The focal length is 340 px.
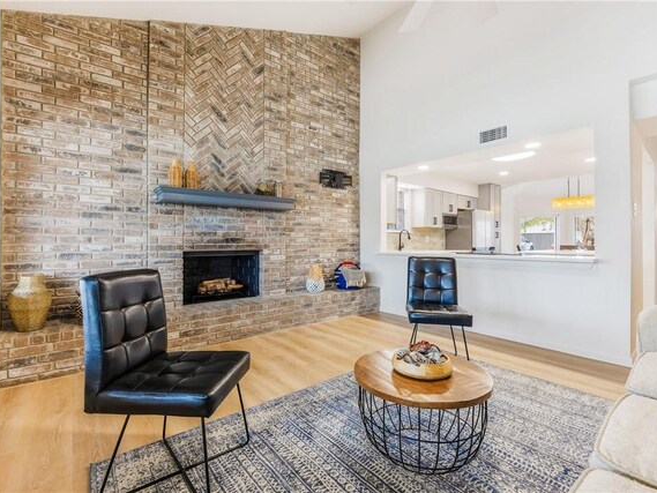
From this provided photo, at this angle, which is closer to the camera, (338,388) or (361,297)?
(338,388)

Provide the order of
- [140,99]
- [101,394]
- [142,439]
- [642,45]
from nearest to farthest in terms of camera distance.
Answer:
1. [101,394]
2. [142,439]
3. [642,45]
4. [140,99]

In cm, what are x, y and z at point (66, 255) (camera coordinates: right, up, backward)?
(-243, -9, -317)

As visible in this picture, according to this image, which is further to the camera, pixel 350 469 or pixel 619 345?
pixel 619 345

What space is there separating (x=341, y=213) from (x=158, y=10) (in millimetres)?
3262

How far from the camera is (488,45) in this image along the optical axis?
152 inches

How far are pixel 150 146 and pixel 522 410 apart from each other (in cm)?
403

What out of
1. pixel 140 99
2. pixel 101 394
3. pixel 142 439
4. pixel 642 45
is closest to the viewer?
pixel 101 394

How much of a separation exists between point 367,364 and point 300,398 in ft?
2.40

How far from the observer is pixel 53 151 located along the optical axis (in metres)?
3.11

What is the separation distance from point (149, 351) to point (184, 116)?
9.54 feet

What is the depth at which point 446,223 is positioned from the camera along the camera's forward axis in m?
7.31

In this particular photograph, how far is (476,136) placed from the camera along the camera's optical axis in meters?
3.95

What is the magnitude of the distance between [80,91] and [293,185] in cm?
250

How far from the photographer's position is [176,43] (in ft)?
12.3

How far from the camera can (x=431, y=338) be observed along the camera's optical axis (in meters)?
3.75

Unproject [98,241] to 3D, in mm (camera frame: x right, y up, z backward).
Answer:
(-2236, 45, -3326)

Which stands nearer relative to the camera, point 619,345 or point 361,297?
point 619,345

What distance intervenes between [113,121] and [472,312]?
4.47m

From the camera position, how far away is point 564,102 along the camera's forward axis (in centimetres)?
329

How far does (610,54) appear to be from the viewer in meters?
3.01

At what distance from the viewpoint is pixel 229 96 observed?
4.17 m

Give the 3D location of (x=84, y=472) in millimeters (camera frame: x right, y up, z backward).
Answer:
(-1160, -1078, -1627)
